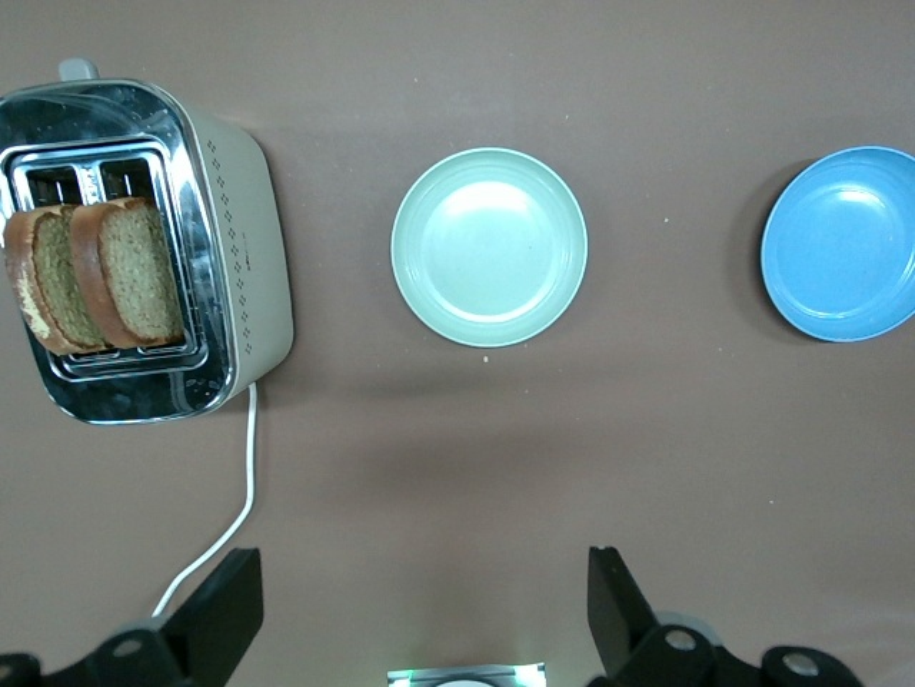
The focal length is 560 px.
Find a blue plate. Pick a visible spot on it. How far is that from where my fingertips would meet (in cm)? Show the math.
Where the fingertips would meet: pixel (427, 559), depth ≈ 16.4 cm
Blue plate: pixel (845, 245), depth ≈ 57.9 cm
Ahead = object depth - fingertip depth = 57.9 - 16.4 = 41.5 cm
Right of the fingertips ≈ 41.5 cm
Down from the fingertips ≈ -17.2 cm
Distance = √(ahead² + right² + down²) = √(41.5² + 41.5² + (-17.2)²) = 61.2 cm
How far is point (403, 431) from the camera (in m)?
0.62
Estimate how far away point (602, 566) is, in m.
0.14
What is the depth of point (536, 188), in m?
0.56
